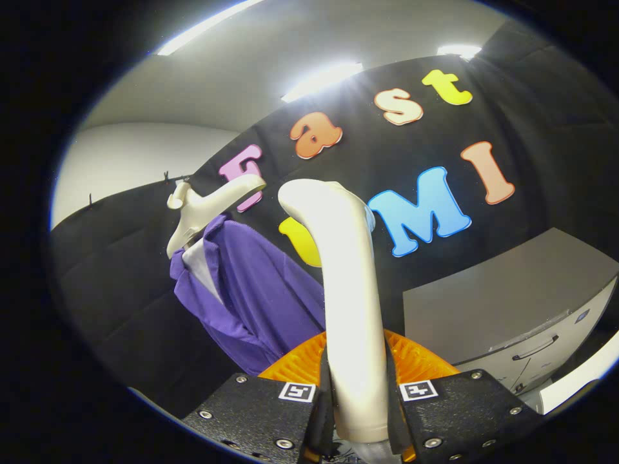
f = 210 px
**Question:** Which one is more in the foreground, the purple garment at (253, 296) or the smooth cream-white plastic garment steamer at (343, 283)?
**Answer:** The smooth cream-white plastic garment steamer

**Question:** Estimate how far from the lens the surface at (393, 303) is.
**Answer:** 0.826 metres

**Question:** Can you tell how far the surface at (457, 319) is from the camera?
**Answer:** 0.316 metres

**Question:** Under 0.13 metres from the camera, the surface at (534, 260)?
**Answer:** No

